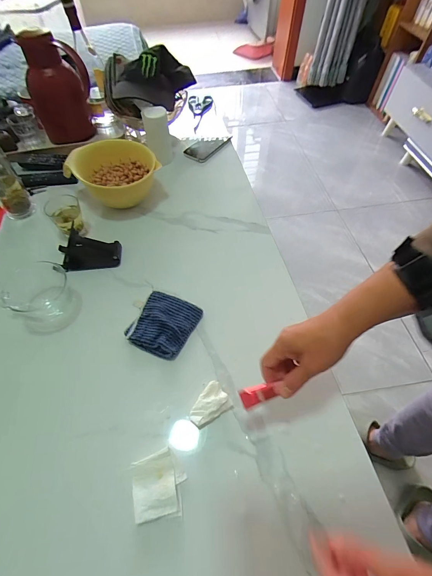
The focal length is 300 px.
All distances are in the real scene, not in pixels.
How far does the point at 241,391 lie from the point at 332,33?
2.374 meters

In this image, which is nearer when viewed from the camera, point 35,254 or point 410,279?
point 410,279

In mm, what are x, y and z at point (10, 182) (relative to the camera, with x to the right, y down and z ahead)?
(-486, -247, 683)

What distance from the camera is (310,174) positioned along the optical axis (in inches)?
67.15

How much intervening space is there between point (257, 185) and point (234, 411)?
1.392 metres

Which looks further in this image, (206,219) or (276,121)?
(276,121)

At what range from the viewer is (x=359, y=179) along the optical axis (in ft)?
5.478

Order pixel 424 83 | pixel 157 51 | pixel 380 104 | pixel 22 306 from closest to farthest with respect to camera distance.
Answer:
pixel 22 306
pixel 157 51
pixel 424 83
pixel 380 104

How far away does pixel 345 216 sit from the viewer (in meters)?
1.475

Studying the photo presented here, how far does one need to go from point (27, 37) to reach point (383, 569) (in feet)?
3.692

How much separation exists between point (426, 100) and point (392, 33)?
0.653 m

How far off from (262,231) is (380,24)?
81.29 inches

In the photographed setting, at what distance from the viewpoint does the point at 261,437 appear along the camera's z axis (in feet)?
1.442

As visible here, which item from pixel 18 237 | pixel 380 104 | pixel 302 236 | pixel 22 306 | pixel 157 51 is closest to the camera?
pixel 22 306

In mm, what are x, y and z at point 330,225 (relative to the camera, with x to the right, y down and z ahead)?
(533, -287, 1433)

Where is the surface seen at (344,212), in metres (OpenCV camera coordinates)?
(0.624, -0.364, 1.491)

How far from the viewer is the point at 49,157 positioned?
82.9 cm

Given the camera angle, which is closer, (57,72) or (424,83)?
(57,72)

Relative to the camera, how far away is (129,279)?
1.986 ft

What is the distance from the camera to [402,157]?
5.676 feet

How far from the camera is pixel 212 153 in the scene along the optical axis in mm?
864

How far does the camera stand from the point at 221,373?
49.2 centimetres

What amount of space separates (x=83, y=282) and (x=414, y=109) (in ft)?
5.809
